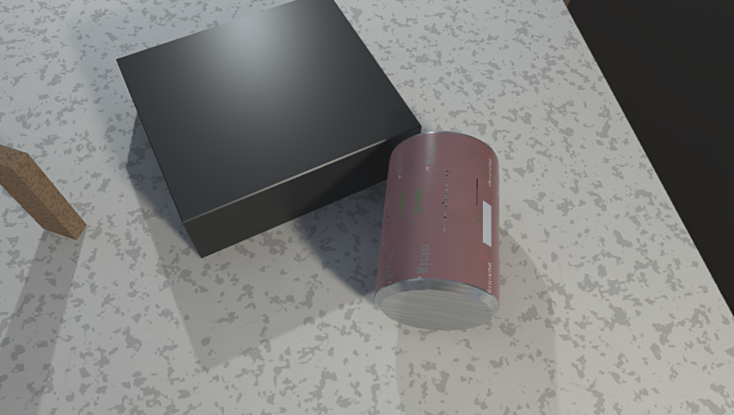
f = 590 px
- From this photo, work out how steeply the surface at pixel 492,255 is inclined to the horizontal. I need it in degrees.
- Roughly 54°.
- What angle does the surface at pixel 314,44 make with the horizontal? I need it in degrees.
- Roughly 0°.
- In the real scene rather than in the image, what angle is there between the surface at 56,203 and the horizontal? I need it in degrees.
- Roughly 90°.
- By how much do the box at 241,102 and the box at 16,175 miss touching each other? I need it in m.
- Roughly 0.06 m.
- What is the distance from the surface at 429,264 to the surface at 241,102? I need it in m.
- Roughly 0.18 m.
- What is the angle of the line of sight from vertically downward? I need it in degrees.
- Roughly 30°.
